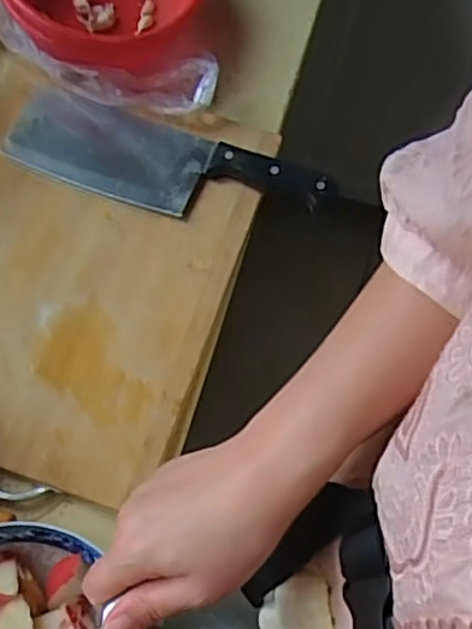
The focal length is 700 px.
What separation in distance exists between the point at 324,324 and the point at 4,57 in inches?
26.50

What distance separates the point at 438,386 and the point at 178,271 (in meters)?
0.352

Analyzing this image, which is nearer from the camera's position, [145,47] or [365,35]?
[145,47]

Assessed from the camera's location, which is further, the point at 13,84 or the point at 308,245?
the point at 308,245

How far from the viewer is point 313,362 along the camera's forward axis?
0.362 m

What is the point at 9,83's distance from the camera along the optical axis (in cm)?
62.1

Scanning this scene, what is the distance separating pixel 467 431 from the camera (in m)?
0.216

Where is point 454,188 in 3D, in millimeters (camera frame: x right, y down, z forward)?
(90, -51, 317)

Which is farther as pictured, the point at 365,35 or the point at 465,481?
the point at 365,35

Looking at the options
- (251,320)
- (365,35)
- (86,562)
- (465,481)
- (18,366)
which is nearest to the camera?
(465,481)

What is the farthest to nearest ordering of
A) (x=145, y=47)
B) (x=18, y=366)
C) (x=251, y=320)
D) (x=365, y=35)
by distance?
(x=365, y=35) → (x=251, y=320) → (x=145, y=47) → (x=18, y=366)

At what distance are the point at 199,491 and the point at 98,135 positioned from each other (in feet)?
1.203

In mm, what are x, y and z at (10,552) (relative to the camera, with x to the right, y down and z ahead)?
(-159, 168, 463)

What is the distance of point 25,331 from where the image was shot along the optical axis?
53.3 cm

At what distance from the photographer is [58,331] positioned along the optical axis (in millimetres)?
536

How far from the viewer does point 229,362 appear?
1115 mm

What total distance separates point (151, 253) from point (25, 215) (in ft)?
0.348

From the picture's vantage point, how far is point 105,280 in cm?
56.4

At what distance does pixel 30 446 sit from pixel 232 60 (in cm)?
37.8

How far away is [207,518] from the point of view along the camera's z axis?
0.329 m

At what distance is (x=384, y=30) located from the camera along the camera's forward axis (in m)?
1.399

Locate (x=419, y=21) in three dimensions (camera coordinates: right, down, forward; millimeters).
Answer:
(322, -518, 1403)

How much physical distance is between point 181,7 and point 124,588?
497 millimetres
